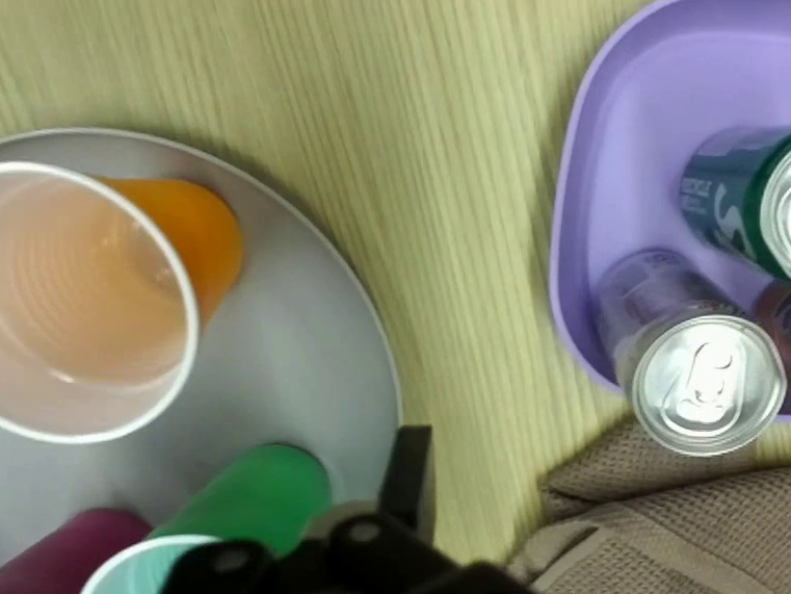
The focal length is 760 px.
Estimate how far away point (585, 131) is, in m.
0.340
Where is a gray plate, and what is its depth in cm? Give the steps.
Location: (293, 381)
Edges: (66, 130), (145, 518)
Size in the image = √((145 − 66)² + (518 − 130)²) = 396 px
Physical size ≈ 19.3 cm
Distance from the camera = focal length × physical size / size in the image = 760 × 19.3 / 396 = 37.0 cm
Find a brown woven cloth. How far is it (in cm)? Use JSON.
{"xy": [681, 534], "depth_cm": 38.4}
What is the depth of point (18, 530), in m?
0.398
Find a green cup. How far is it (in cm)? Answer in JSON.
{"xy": [261, 502], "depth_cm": 32.1}
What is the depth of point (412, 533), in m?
0.117
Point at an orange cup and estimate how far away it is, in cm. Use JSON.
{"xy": [67, 268], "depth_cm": 30.9}
